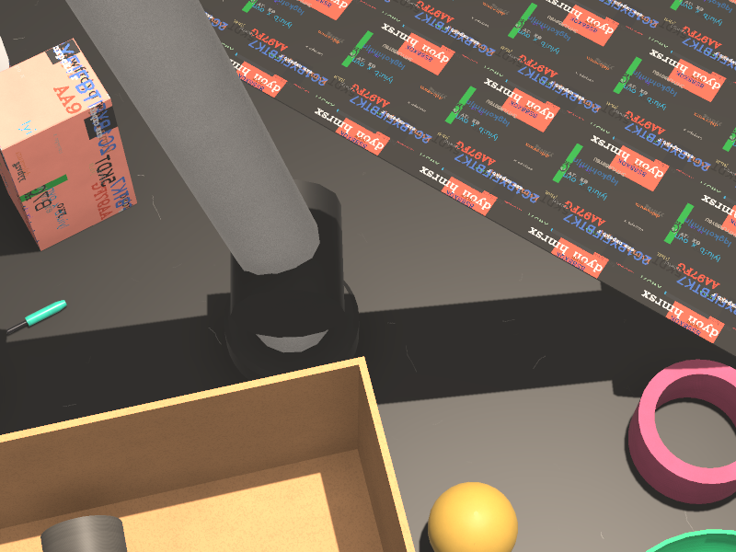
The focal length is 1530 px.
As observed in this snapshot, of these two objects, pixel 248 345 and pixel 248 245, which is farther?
pixel 248 345

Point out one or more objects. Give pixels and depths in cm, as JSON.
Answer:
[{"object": "ball", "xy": [472, 520], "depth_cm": 109.6}, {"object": "plug", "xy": [39, 316], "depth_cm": 122.8}]

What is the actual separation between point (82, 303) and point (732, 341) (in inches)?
43.06

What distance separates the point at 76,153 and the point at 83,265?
0.394 ft

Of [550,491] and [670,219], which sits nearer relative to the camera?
[550,491]

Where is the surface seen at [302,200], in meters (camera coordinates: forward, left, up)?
(1.047, 0.045, 0.052)

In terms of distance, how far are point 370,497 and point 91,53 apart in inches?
18.87

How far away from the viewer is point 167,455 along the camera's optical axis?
43.41 inches

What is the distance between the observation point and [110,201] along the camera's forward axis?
4.130 ft

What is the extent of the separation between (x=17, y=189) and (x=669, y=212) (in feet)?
3.925

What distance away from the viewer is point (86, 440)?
40.97 inches

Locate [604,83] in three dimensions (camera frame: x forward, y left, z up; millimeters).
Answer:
(2242, -348, 283)

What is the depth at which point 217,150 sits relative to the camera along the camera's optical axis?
918mm

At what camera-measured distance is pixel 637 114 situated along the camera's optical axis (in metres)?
2.218

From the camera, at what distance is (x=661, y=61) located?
2.260 metres

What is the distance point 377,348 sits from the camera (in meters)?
1.227

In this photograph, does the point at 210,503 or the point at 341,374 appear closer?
the point at 341,374

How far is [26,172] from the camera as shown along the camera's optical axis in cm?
115.8
